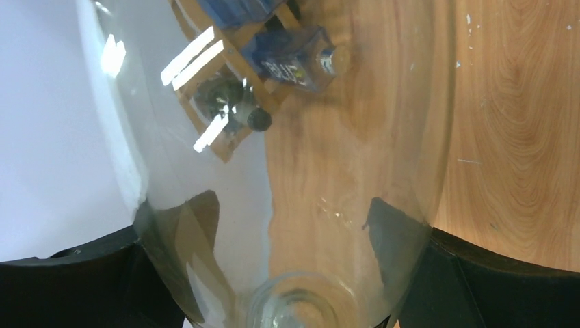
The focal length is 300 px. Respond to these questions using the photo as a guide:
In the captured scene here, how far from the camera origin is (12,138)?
1.665ft

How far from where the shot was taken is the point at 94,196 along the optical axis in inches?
22.33

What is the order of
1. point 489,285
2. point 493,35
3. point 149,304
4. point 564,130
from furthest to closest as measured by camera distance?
1. point 493,35
2. point 564,130
3. point 149,304
4. point 489,285

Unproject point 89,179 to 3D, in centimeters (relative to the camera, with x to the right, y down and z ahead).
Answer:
(-39.5, 2.4, 56.3)

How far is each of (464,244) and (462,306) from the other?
0.078 ft

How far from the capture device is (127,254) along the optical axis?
0.076 meters

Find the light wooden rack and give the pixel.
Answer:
(233, 62)

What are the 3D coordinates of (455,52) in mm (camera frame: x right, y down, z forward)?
(156, -112, 284)

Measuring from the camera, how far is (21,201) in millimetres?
517

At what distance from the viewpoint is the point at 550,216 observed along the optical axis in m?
0.231

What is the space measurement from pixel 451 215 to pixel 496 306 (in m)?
0.272

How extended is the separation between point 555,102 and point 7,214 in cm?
76.8

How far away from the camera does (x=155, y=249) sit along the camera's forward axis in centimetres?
8.9

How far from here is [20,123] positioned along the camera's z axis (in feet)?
1.678

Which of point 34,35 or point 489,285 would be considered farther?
point 34,35

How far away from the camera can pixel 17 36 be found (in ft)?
1.654

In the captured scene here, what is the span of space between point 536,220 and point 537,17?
0.528ft
